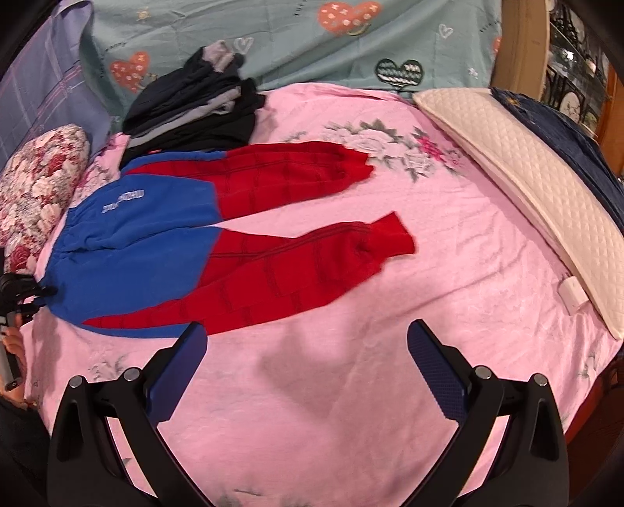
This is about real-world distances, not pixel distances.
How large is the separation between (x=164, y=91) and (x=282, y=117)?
0.255 metres

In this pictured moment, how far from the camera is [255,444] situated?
0.139 metres

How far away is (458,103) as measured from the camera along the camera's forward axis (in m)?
0.374

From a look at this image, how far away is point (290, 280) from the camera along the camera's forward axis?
207mm

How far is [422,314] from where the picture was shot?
206mm

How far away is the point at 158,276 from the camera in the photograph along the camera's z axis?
0.782 ft

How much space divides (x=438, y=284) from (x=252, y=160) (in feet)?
1.011

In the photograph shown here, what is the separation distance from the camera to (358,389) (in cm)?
16.8

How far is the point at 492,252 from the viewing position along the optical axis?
250 mm

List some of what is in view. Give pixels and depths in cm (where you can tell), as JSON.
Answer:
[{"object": "cream pillow", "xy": [546, 218]}, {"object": "pants", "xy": [164, 250], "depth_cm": 26.0}, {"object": "floral pillow", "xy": [39, 176]}, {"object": "pink bed", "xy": [351, 390], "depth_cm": 16.8}]

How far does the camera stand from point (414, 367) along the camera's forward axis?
174 mm

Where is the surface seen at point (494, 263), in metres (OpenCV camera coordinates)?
(0.238, 0.012, 0.239)

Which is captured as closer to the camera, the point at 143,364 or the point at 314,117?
the point at 143,364

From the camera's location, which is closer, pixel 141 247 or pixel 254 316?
pixel 254 316

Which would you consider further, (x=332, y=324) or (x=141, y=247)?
(x=141, y=247)

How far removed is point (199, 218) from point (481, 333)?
0.357 meters

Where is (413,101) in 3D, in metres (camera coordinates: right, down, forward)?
(0.270, -0.391, 0.481)

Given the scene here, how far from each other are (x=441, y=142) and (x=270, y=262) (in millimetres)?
472
